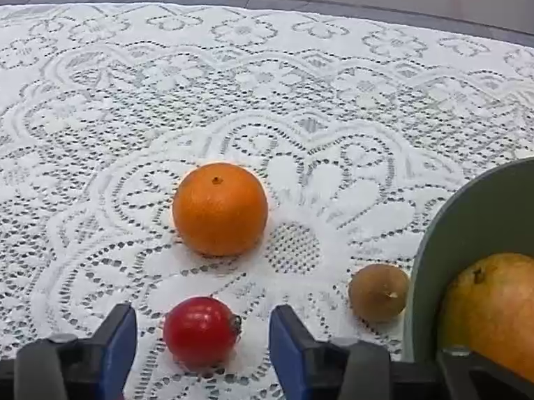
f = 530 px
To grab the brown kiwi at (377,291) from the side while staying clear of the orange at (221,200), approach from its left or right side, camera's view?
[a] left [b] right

b

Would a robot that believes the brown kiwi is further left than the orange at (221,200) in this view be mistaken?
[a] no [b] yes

b

